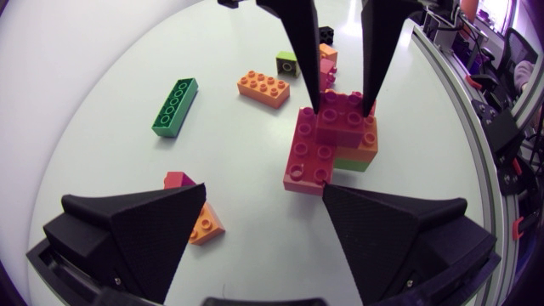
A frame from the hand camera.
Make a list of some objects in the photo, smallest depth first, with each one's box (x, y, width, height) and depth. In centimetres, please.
- orange toy brick: [335, 116, 43, 47], 11.9 cm
- green toy brick: [333, 158, 37, 14], 14.2 cm
- orange toy brick: [189, 201, 36, 45], 14.4 cm
- orange toy brick: [237, 71, 53, 38], 22.4 cm
- lime green toy brick: [152, 78, 46, 60], 22.6 cm
- orange toy brick: [320, 43, 17, 22], 25.0 cm
- green toy brick: [276, 51, 25, 26], 25.5 cm
- black toy brick: [319, 26, 15, 19], 29.3 cm

